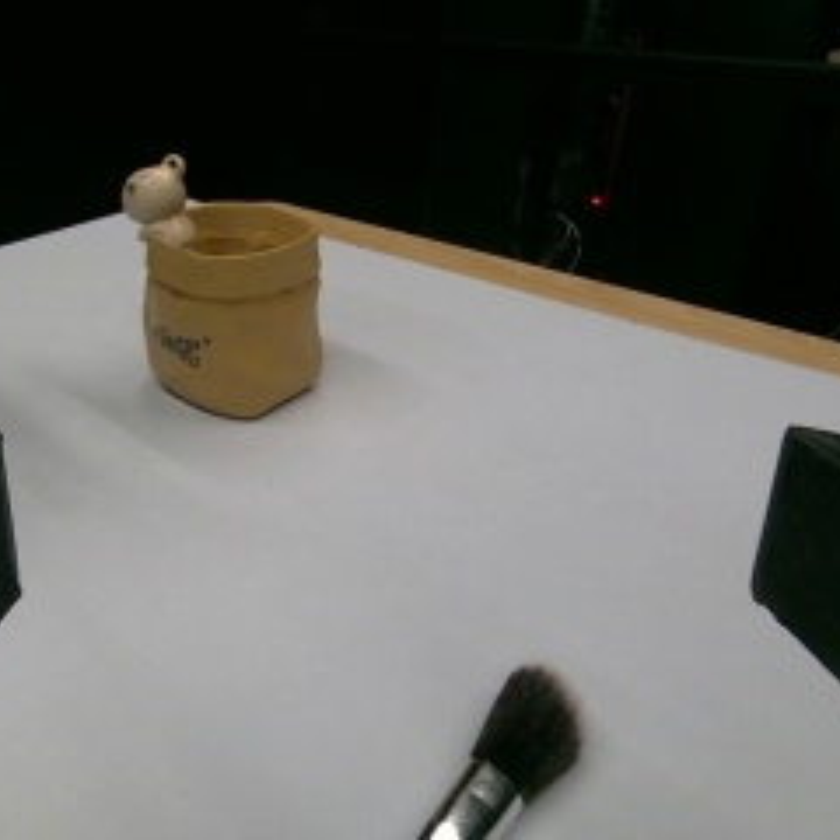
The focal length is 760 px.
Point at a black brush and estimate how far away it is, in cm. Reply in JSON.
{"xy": [502, 750], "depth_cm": 18.1}
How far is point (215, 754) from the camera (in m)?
0.197
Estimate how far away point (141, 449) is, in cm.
32.1
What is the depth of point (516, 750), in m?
0.181
